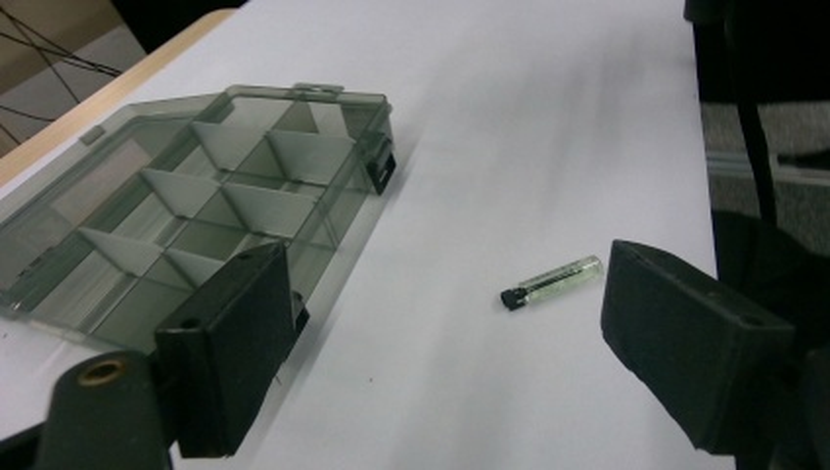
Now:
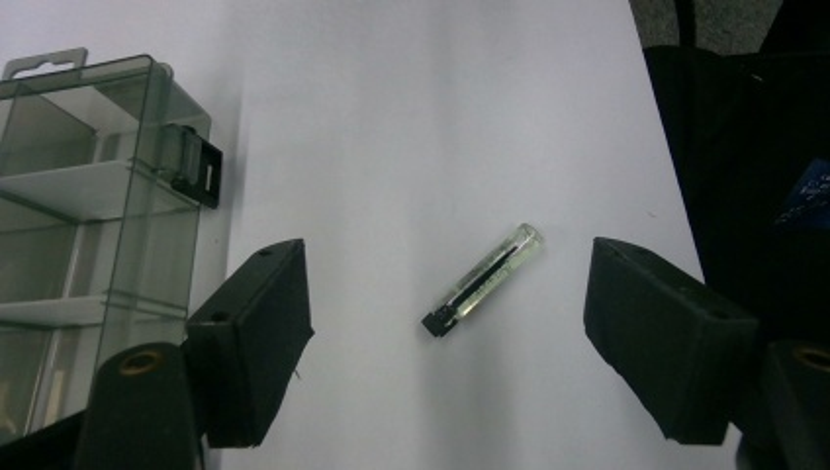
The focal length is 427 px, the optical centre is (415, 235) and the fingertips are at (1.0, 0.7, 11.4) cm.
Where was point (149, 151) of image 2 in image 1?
[366, 141]
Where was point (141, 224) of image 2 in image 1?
[336, 191]
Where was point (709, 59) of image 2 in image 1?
[778, 237]
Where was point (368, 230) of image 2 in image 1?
[478, 234]
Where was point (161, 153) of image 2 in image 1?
[370, 146]
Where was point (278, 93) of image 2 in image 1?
[444, 145]
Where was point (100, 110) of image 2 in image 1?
[331, 121]
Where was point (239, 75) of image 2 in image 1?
[420, 130]
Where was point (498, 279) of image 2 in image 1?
[562, 287]
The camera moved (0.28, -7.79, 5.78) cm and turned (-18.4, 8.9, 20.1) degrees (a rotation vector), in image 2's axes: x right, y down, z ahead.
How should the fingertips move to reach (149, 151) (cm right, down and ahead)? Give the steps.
Same point in image 1: (366, 141)
Lens distortion: small
Without the rotation = (366, 141) rotated by (18.4, -8.9, -20.1) degrees = (225, 17)
Parallax in y = 17 − 151 = -134 px
Pixels from centre = 17 − 235 = -218 px
Depth = (focal length × move down − pixels from centre × move ahead) / parallax = (427 × (-7.79) − (-218) × 5.78) / (-134) = (-3326.33 − (-1260.04)) / (-134) = -2066.29 / (-134) = 15.4 cm
Right of the camera = (x − centre x) × depth / focal length = (149 − 415) × 15.4 / 427 = -9.6 cm
Down from the camera = (y − centre y) × depth / focal length = (151 − 235) × 15.4 / 427 = -3.0 cm
Offset = (right, down, depth) − fingertips = (-9.6, -3.0, 15.4) − (1.0, 0.7, 11.4) = (-10.6, -3.7, 4.0) cm
If I closed now, would that point be between the fingertips? no
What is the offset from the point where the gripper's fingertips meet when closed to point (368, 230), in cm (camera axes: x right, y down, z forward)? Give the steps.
Same point in image 1: (478, 234)
Lens distortion: small
Without the rotation = (478, 234) rotated by (18.4, -8.9, -20.1) degrees = (384, 84)
Parallax in y = 84 − 230 = -146 px
Pixels from centre = 84 − 235 = -151 px
Depth = (focal length × move down − pixels from centre × move ahead) / parallax = (427 × (-7.79) − (-151) × 5.78) / (-146) = (-3326.33 − (-872.78)) / (-146) = -2453.55 / (-146) = 16.8 cm
Right of the camera = (x − centre x) × depth / focal length = (368 − 415) × 16.8 / 427 = -1.8 cm
Down from the camera = (y − centre y) × depth / focal length = (230 − 235) × 16.8 / 427 = -0.2 cm
Offset = (right, down, depth) − fingertips = (-1.8, -0.2, 16.8) − (1.0, 0.7, 11.4) = (-2.8, -0.9, 5.4) cm
If I closed now, would that point be between the fingertips? no
